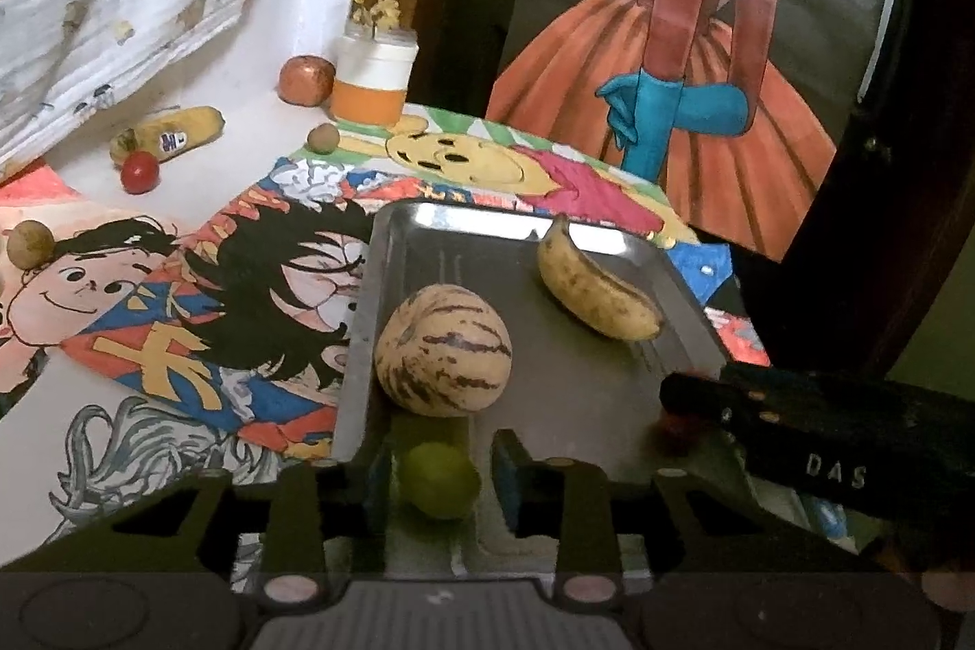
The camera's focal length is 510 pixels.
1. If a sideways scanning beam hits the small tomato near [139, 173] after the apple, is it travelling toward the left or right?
Left
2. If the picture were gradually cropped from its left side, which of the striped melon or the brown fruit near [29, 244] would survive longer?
The striped melon
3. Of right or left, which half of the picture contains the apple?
Left
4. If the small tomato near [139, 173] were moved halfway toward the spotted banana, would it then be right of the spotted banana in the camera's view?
No
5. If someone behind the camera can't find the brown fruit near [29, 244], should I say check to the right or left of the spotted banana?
Left
